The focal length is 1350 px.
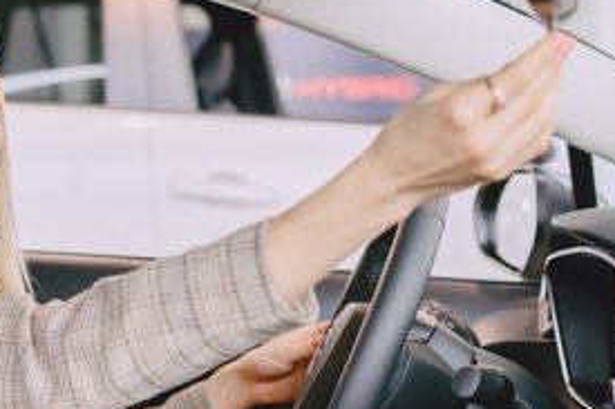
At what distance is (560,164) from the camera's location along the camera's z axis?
2.03 m

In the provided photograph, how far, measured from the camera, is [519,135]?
900 mm

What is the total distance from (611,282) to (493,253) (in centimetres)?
67

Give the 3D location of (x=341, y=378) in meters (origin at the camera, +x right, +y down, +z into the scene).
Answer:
(0.03, 0.17, 1.32)

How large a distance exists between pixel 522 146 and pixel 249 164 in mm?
2546

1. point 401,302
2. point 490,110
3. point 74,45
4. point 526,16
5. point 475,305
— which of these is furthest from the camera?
point 74,45

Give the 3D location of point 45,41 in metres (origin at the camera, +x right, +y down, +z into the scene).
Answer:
(-0.65, -0.41, 3.37)

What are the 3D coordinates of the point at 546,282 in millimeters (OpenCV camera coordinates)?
(265, 87, 1505)

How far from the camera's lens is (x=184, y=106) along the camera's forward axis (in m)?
3.50

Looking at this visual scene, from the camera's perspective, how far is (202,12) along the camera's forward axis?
3.47 m

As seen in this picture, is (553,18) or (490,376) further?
(490,376)

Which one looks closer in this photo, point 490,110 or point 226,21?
point 490,110

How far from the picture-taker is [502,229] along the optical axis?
2065mm

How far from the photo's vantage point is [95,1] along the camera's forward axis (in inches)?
134

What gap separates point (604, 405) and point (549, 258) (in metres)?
0.18

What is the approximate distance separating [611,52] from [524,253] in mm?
474

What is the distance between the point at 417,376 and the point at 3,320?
511mm

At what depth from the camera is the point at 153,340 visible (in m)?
1.03

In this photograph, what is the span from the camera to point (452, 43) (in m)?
1.66

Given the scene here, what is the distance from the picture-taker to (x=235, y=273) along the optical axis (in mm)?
1008

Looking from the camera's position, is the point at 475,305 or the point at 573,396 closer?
the point at 573,396

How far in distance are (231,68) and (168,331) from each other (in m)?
2.60

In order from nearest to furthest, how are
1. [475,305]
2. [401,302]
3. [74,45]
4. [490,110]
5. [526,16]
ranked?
[490,110]
[401,302]
[526,16]
[475,305]
[74,45]
